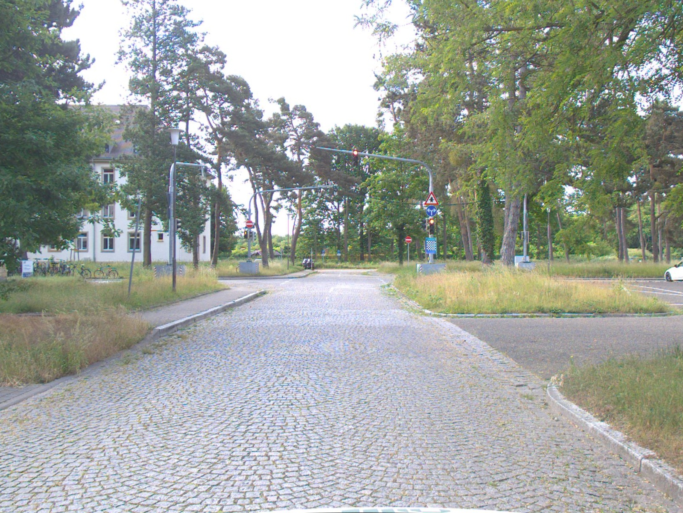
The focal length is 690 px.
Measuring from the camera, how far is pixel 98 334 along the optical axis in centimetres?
1149

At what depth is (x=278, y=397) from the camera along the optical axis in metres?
7.49

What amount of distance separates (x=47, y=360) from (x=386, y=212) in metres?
57.1

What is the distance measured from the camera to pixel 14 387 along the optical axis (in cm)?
891

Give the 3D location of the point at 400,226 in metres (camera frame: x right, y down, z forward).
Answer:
(5.84, -2.88, 68.54)

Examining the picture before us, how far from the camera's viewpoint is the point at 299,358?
10382 millimetres

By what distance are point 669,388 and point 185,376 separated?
5.87m

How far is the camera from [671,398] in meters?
6.22

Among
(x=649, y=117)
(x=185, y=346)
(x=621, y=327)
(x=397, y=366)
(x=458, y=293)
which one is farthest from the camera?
(x=458, y=293)

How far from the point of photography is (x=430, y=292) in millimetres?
22273

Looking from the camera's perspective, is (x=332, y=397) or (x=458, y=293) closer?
(x=332, y=397)

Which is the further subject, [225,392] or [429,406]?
[225,392]

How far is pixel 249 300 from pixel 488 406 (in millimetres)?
19742

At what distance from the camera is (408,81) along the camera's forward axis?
9.43 meters

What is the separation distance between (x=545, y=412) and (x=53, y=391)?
5993mm

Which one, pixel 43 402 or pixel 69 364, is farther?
pixel 69 364

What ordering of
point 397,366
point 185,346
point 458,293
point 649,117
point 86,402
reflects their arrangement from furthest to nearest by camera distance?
1. point 458,293
2. point 185,346
3. point 397,366
4. point 649,117
5. point 86,402

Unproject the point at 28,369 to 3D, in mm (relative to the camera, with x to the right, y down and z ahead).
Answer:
(-4181, 1432, 9349)

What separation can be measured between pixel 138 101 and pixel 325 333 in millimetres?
49038

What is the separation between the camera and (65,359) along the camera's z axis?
9.95 metres

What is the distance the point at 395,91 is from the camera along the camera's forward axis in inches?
400

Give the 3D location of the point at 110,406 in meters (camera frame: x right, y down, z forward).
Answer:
(-2.50, 1.55, 7.55)

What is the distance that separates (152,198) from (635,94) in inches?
1956
